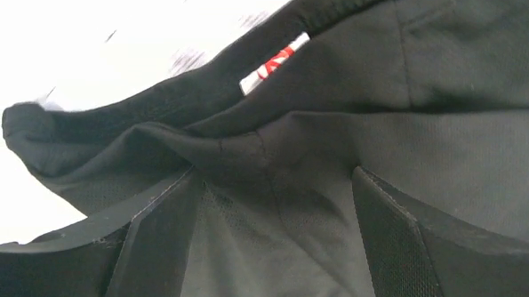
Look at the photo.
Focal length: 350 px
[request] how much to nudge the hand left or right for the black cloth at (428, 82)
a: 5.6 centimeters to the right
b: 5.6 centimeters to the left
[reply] a
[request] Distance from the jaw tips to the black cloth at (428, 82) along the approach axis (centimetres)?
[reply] 1.3 centimeters
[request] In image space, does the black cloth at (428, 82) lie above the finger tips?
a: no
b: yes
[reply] b
